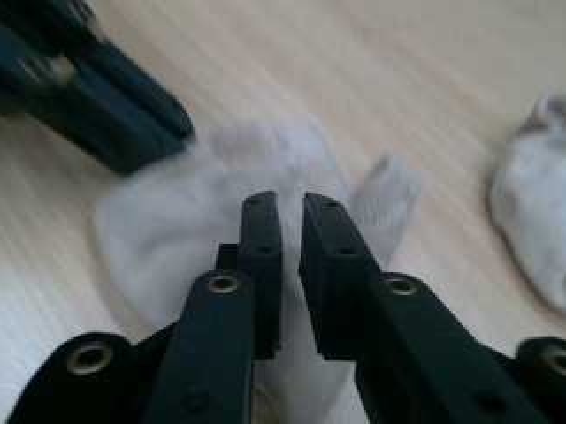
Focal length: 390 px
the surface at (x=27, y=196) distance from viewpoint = 12.3cm.
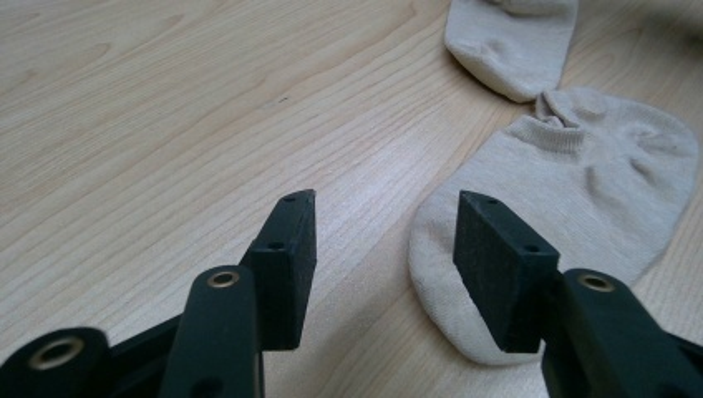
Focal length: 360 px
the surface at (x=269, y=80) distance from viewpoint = 20.7cm.
